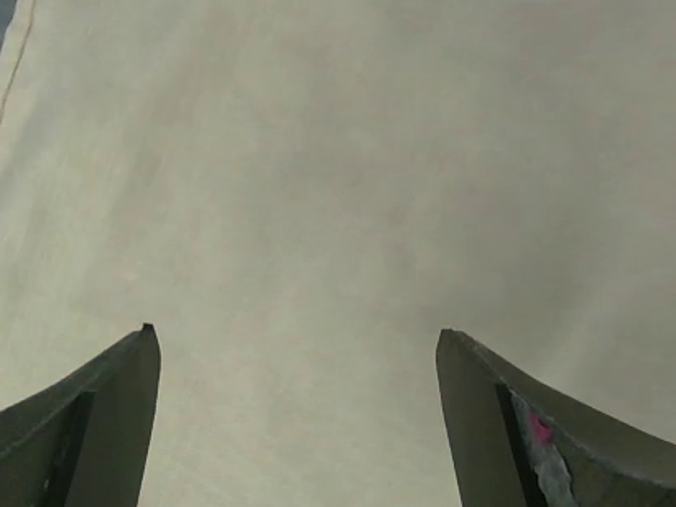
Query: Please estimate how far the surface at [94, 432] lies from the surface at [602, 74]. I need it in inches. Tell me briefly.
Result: Straight-line distance, the surface at [94, 432] to the surface at [602, 74]: 7.5in.
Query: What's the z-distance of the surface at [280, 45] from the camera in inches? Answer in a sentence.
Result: The surface at [280, 45] lies at roughly 9.5in from the camera.
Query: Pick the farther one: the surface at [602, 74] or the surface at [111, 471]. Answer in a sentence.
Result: Out of the surface at [602, 74] and the surface at [111, 471], the one further from the camera is the surface at [602, 74].
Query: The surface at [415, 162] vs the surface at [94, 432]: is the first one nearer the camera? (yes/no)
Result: no
